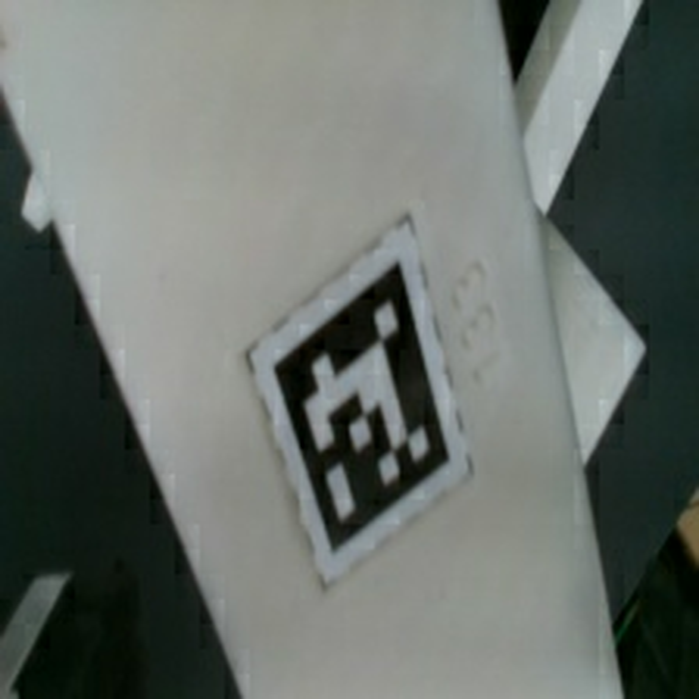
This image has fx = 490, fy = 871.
Operator: The white panel @ 282,188 — depth? Roughly is fine. Don't use digits.
Robot: three inches
Operator: What is the distance between the camera and point 503,638? Roughly is fine. Don't use digits.
Robot: three inches
Operator: Any idea how far the white panel @ 282,188 is from point 469,107? Roughly is fine. Don't use digits.
Robot: one inch
Operator: Give me the depth of point 425,291. Roughly is fine. Don't use digits.
Robot: three inches
Operator: whether point 597,410 is farther from the viewer than point 519,244
Robot: yes
